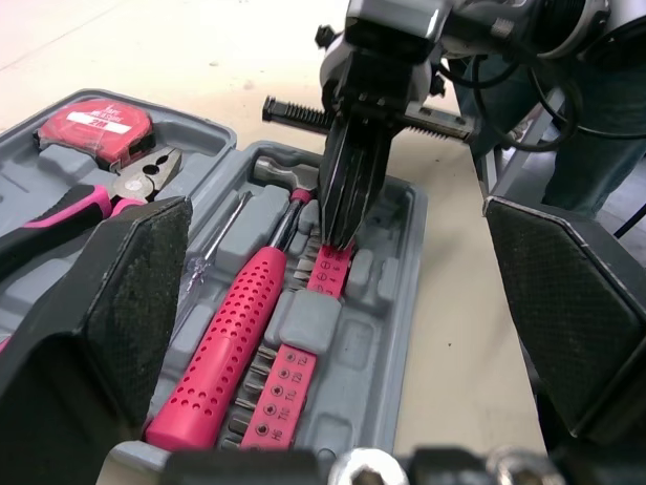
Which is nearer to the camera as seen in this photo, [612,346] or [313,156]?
[612,346]

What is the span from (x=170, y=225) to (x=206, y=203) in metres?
0.14

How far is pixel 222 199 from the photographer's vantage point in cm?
23.2

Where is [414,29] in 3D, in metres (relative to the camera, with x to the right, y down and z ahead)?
(0.037, -0.085, 0.163)

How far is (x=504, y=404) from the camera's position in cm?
18.8

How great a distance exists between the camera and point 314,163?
0.26 m

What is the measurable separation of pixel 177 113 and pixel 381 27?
16.5 centimetres

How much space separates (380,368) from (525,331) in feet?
0.34

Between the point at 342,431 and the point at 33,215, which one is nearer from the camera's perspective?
the point at 342,431

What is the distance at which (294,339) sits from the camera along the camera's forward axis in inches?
6.77

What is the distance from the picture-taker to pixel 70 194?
0.21 meters

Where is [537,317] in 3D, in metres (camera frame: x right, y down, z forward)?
(0.041, 0.014, 0.077)

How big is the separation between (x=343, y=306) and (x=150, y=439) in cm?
10.1

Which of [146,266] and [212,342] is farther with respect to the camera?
[212,342]

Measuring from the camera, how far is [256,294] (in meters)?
0.19

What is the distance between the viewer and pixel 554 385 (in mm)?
72

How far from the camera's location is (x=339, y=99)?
198 millimetres

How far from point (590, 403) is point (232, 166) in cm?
22.2

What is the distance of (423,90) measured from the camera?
8.17 inches

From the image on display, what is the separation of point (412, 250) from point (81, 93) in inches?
9.76

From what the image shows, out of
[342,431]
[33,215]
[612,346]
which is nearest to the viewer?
[612,346]

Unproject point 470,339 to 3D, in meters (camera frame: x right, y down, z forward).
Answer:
(0.077, 0.051, 0.213)

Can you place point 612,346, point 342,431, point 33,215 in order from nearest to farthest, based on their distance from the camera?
point 612,346 < point 342,431 < point 33,215
